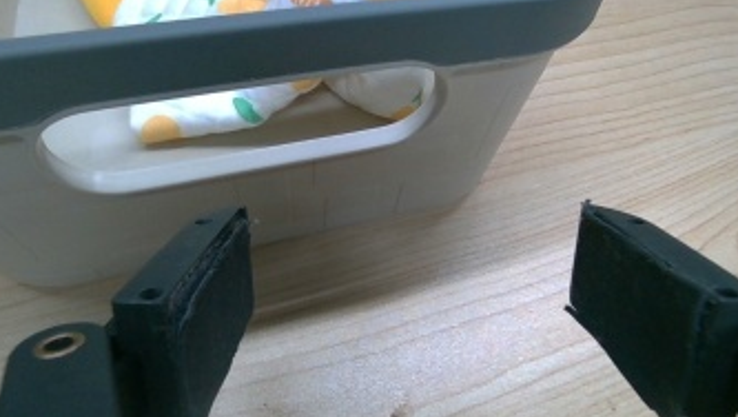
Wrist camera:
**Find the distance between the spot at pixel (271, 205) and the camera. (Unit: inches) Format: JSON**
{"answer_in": 5}

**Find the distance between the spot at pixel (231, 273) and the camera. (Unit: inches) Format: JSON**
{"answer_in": 3}

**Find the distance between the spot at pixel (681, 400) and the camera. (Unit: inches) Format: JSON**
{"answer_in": 3}

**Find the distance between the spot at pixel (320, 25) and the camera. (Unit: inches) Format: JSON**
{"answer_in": 3}

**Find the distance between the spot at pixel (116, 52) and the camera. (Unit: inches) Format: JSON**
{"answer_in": 3}

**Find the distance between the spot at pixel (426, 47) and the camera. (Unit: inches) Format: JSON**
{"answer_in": 4}

